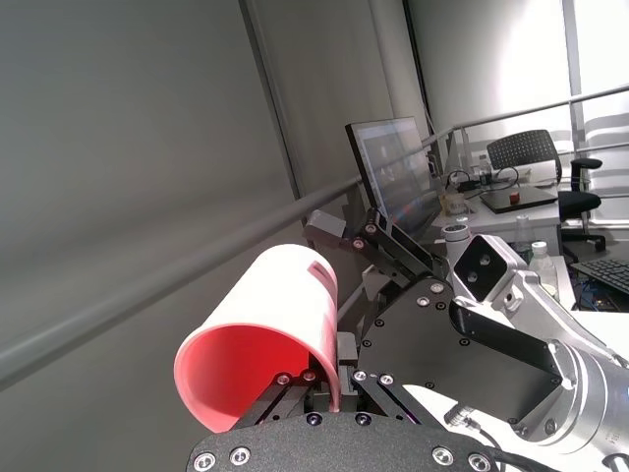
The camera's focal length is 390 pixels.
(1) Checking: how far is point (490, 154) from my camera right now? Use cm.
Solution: 275.1 cm
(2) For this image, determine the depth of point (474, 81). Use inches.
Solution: 118.9 in
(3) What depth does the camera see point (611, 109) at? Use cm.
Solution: 262.6 cm
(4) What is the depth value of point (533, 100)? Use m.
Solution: 2.861 m
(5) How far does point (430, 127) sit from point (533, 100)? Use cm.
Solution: 77.8 cm
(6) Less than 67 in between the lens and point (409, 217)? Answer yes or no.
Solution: Yes
